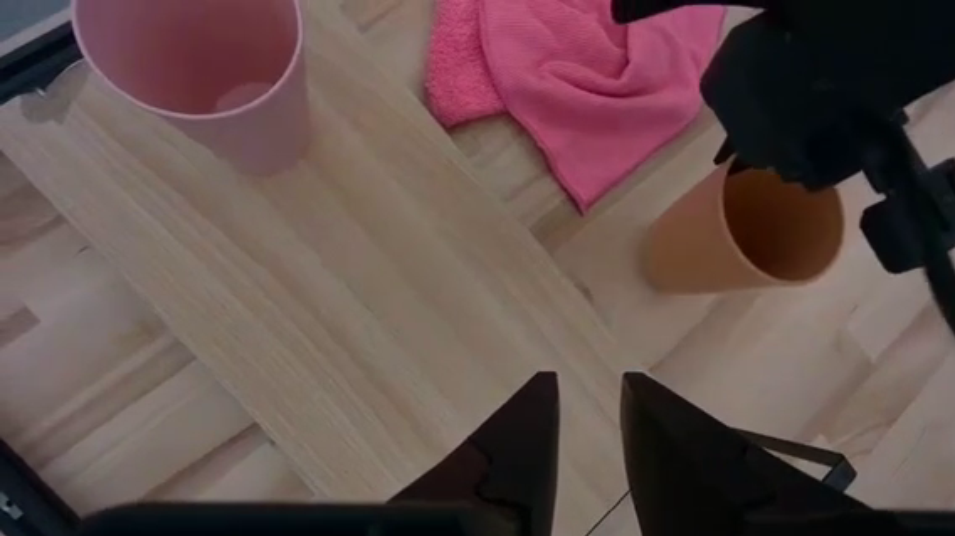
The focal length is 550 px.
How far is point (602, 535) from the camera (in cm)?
39.6
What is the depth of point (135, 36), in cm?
23.0
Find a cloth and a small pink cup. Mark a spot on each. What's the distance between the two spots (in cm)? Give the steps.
Cloth: pixel (592, 78), depth ≈ 39.6 cm
Small pink cup: pixel (199, 57), depth ≈ 27.4 cm
Gap in the image plane ≈ 21.5 cm
Depth gap = 39.6 - 27.4 = 12.2 cm
Total distance = √(gap in the image plane² + depth gap²) = √(21.5² + 12.2²) = 24.7 cm
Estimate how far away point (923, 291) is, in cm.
48.6
